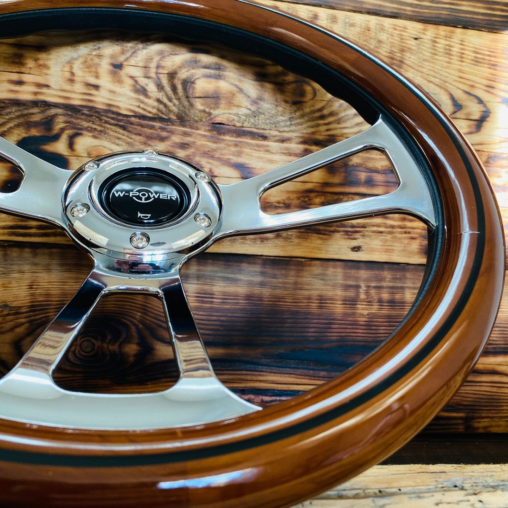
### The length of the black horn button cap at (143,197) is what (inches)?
1.9 inches

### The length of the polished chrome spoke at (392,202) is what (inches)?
4.3 inches

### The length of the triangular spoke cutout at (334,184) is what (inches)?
3.5 inches

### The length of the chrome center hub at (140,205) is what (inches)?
3.3 inches

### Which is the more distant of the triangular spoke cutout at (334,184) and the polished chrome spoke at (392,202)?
the triangular spoke cutout

